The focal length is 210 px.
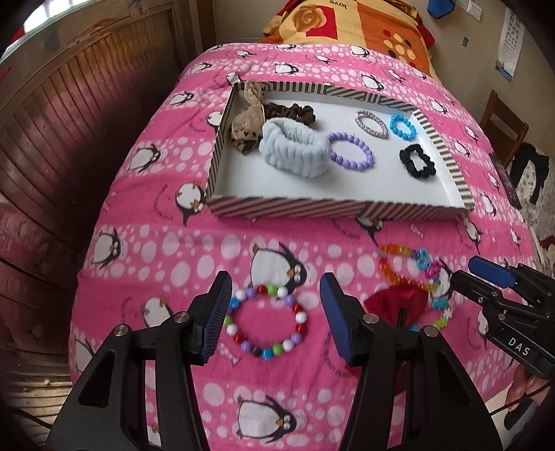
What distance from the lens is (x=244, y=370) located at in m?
0.150

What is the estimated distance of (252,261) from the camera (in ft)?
0.636

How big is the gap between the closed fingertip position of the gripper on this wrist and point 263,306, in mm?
58

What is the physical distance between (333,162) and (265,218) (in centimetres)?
11.5

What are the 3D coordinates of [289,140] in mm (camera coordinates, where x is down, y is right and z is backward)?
(-85, 15, -198)

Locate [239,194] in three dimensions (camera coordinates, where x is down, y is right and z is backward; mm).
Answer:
(-34, -38, -224)

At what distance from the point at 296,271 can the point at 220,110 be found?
0.875 ft

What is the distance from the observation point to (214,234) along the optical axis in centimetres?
20.1

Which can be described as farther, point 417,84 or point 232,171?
point 417,84

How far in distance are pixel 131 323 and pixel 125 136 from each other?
0.424 meters

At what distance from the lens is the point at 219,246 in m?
0.197

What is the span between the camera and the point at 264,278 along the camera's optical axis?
188 mm

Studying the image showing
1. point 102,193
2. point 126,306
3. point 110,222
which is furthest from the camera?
point 102,193

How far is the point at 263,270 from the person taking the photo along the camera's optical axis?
0.191m

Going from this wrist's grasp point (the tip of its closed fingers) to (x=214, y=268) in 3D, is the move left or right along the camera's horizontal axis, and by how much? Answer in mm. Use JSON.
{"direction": "left", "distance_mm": 55}

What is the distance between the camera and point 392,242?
0.679 ft

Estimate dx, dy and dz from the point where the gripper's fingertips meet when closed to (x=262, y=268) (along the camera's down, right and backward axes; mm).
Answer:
(3, -11, -61)

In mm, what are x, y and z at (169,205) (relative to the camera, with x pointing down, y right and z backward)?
(-25, -117, -217)

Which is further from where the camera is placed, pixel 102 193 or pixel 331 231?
pixel 102 193

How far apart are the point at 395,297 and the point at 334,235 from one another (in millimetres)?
86

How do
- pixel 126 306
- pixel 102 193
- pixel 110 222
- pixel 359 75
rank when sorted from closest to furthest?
pixel 126 306, pixel 110 222, pixel 102 193, pixel 359 75

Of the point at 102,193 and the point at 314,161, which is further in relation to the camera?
the point at 102,193

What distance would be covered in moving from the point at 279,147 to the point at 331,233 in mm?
100

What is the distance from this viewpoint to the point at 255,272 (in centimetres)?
19.0

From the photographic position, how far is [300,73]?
0.360 meters

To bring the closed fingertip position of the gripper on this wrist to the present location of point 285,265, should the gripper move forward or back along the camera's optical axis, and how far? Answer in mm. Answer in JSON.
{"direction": "forward", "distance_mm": 63}

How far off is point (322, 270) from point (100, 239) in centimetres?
25.4
